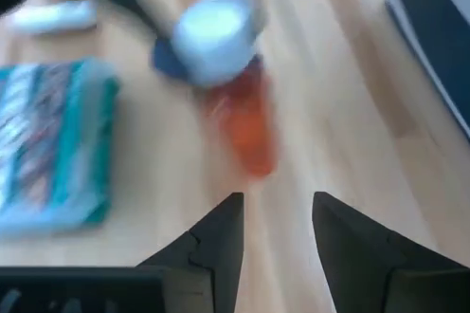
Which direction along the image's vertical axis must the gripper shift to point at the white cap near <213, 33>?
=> up
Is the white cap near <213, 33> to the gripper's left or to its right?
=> left
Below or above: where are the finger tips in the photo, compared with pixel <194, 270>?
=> above
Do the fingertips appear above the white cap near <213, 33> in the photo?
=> no
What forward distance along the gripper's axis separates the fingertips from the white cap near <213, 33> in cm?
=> 3.2 centimetres
